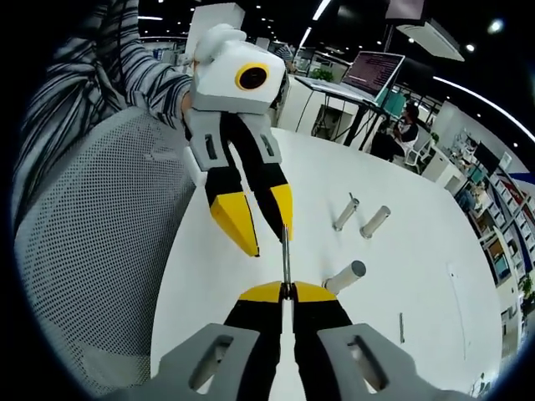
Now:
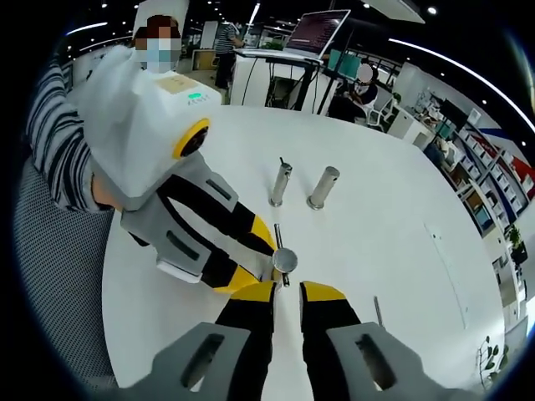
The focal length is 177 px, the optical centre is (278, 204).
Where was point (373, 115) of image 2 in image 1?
[411, 155]
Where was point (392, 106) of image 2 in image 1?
[430, 147]
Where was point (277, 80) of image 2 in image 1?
[325, 109]
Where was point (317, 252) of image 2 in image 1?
hidden
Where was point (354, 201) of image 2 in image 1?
[394, 236]
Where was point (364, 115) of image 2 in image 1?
[402, 154]
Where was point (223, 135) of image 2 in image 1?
[292, 161]
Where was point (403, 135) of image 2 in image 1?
[437, 178]
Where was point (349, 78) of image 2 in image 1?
[394, 116]
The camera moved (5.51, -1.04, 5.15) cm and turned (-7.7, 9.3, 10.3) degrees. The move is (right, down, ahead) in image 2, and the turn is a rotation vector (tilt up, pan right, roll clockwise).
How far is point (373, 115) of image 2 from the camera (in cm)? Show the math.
Same point in image 1: (411, 155)
Lens distortion: too large to triangulate
Estimated depth ≈ 197.7 cm
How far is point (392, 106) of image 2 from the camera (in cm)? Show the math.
Same point in image 1: (430, 147)
Lens distortion: too large to triangulate
Estimated depth ≈ 251.6 cm
